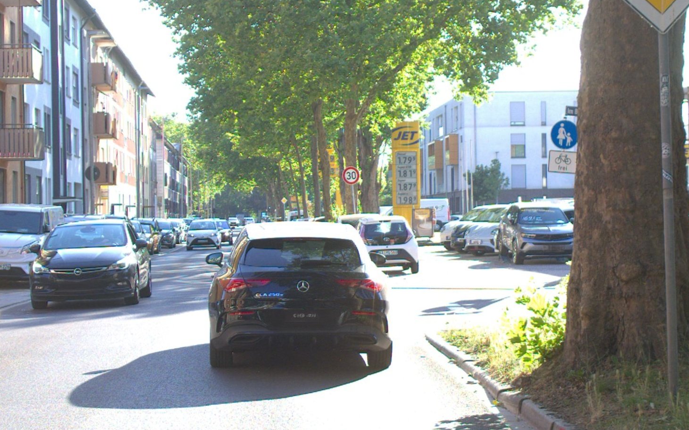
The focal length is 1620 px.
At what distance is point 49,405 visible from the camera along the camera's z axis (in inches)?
510

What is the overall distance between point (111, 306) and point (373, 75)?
24.6 meters

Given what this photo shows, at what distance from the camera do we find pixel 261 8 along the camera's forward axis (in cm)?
5229

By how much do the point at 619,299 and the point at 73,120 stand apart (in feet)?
204

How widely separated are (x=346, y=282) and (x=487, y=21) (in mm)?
41777

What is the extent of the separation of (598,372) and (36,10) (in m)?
53.3

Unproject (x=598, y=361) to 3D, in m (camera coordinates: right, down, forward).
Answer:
(1.88, 1.08, 12.03)

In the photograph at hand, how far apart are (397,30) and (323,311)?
36779mm

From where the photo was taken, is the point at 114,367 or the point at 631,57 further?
the point at 114,367

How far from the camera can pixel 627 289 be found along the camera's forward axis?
12.0 meters

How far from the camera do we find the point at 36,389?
46.7 feet

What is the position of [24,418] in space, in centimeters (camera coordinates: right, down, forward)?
(-241, 153, 1215)

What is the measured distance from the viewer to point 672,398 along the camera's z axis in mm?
10862

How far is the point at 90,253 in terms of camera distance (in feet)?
89.1

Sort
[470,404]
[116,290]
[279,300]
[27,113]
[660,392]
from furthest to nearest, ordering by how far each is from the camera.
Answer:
1. [27,113]
2. [116,290]
3. [279,300]
4. [470,404]
5. [660,392]

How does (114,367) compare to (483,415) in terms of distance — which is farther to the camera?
(114,367)

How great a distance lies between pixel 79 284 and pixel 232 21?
91.8 feet

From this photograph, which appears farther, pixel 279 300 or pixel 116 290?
pixel 116 290

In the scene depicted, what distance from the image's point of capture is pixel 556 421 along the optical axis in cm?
1125

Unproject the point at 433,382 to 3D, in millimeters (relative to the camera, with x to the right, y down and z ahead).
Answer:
(811, 1521, 14766)

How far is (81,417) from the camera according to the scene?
39.7 ft

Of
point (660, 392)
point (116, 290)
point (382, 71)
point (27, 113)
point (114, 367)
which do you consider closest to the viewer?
point (660, 392)

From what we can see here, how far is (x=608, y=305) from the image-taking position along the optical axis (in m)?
12.1
